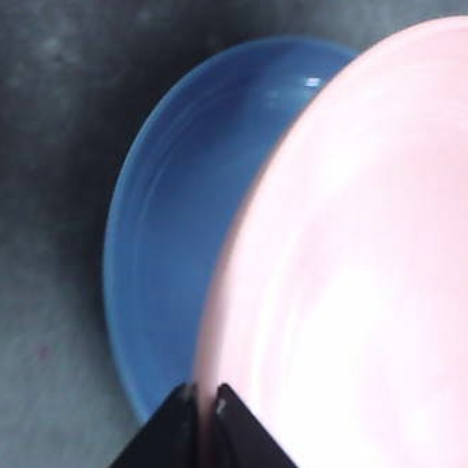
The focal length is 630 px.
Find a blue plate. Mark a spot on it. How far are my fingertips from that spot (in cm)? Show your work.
Where the fingertips would meet: at (208, 406), depth ≈ 12.3 cm
Blue plate: at (203, 142), depth ≈ 26.0 cm
Forward = object depth − fingertip depth = 26.0 − 12.3 = 13.7 cm
Right of the fingertips ≈ -0.1 cm
Down from the fingertips ≈ -7.6 cm
Distance = √(forward² + right² + down²) = √(13.7² + (-0.1)² + (-7.6)²) = 15.7 cm
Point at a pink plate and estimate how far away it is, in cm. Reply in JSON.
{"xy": [422, 310], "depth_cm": 16.7}
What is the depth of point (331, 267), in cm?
14.8
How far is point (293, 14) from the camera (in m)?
0.30
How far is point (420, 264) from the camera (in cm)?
16.7
